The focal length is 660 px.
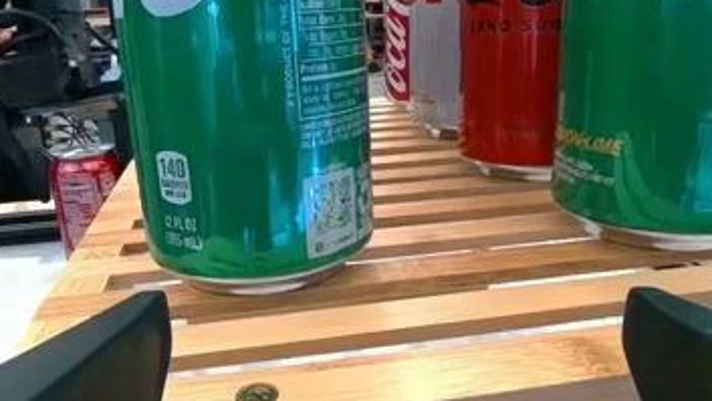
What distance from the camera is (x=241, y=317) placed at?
0.17 meters

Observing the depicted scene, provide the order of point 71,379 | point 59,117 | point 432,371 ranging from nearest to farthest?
point 71,379, point 432,371, point 59,117

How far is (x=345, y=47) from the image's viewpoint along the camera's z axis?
0.543ft

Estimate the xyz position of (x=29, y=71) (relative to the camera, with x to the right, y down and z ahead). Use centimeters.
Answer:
(-25.6, -10.1, 50.7)

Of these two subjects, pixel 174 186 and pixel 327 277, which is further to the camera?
pixel 327 277

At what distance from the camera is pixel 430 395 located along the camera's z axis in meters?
0.13

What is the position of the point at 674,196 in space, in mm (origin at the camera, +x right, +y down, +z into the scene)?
(91, -1, 189)

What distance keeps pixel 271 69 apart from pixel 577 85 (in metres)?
0.10

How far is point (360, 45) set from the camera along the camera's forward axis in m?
0.17

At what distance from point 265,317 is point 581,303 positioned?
8.2 centimetres

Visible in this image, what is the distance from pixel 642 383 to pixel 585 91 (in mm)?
116

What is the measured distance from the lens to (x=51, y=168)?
1.844 feet

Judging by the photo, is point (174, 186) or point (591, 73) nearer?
point (174, 186)

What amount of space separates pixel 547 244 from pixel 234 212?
10.3cm

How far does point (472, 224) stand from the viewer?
23.1cm

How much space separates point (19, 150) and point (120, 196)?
34.8 cm

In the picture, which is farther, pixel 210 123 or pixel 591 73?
pixel 591 73

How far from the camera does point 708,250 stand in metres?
0.20

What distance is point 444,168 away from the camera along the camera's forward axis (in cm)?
30.6

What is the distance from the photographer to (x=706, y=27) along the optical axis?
17.1 cm

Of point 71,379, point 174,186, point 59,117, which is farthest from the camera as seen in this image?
point 59,117

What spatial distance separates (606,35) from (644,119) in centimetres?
2.6

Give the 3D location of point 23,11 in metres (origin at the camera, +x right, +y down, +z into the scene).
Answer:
(-0.259, -0.147, 0.504)
